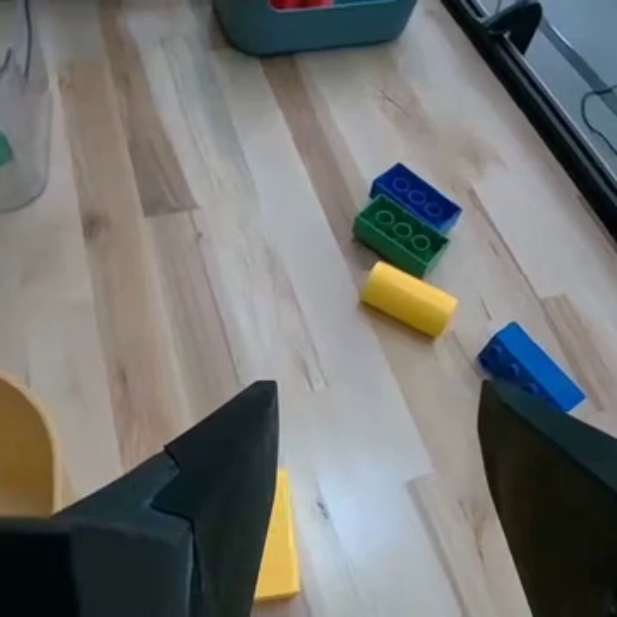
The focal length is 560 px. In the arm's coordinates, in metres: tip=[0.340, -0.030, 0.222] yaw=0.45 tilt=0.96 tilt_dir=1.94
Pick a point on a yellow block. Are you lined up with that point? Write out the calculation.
Yellow block: at (278, 575)
Spot straight below the gripper: (299, 575)
Offset right in the picture ≈ -0.010 m
Offset up in the picture ≈ -0.001 m
Picture right, in the arm's axes = (cos(yaw), sin(yaw)) = (cos(0.45), sin(0.45)) = (0.900, 0.435)
Picture up, in the arm's axes = (-sin(yaw), cos(yaw)) = (-0.435, 0.900)
Move = offset right × picture right + offset up × picture up = -0.010 × (0.900, 0.435) + (-0.001) × (-0.435, 0.900) = (-0.009, -0.005) m
New position = tip + move = (0.340, -0.030) + (-0.009, -0.005) = (0.331, -0.035) m
Length of the move = √((-0.009)² + (-0.005)²) = 0.010 m
Lined up (within 0.02 m)? 0.010 < 0.02, so yes
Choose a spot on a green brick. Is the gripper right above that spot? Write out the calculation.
Green brick: at (393, 232)
Spot straight below the gripper: (299, 575)
Offset right in the picture ≈ 0.063 m
Offset up in the picture ≈ 0.231 m
Picture right, in the arm's axes = (cos(yaw), sin(yaw)) = (cos(0.45), sin(0.45)) = (0.900, 0.435)
Picture up, in the arm's axes = (-sin(yaw), cos(yaw)) = (-0.435, 0.900)
Move = offset right × picture right + offset up × picture up = 0.063 × (0.900, 0.435) + 0.231 × (-0.435, 0.900) = (-0.044, 0.235) m
New position = tip + move = (0.340, -0.030) + (-0.044, 0.235) = (0.296, 0.205) m
Length of the move = √((-0.044)² + 0.235²) = 0.239 m
Lined up (within 0.02 m)? 0.239 ≥ 0.02, so no
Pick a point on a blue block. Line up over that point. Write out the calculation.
Blue block: at (396, 182)
Spot straight below the gripper: (299, 575)
Offset right in the picture ≈ 0.069 m
Offset up in the picture ≈ 0.282 m
Picture right, in the arm's axes = (cos(yaw), sin(yaw)) = (cos(0.45), sin(0.45)) = (0.900, 0.435)
Picture up, in the arm's axes = (-sin(yaw), cos(yaw)) = (-0.435, 0.900)
Move = offset right × picture right + offset up × picture up = 0.069 × (0.900, 0.435) + 0.282 × (-0.435, 0.900) = (-0.061, 0.284) m
New position = tip + move = (0.340, -0.030) + (-0.061, 0.284) = (0.279, 0.254) m
Length of the move = √((-0.061)² + 0.284²) = 0.290 m
Lined up before the move (within 0.02 m)? 0.290 ≥ 0.02, so no
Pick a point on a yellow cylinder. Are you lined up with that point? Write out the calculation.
Yellow cylinder: at (405, 297)
Spot straight below the gripper: (299, 575)
Offset right in the picture ≈ 0.066 m
Offset up in the picture ≈ 0.171 m
Picture right, in the arm's axes = (cos(yaw), sin(yaw)) = (cos(0.45), sin(0.45)) = (0.900, 0.435)
Picture up, in the arm's axes = (-sin(yaw), cos(yaw)) = (-0.435, 0.900)
Move = offset right × picture right + offset up × picture up = 0.066 × (0.900, 0.435) + 0.171 × (-0.435, 0.900) = (-0.015, 0.183) m
New position = tip + move = (0.340, -0.030) + (-0.015, 0.183) = (0.325, 0.153) m
Length of the move = √((-0.015)² + 0.183²) = 0.184 m
Lined up (within 0.02 m)? 0.184 ≥ 0.02, so no
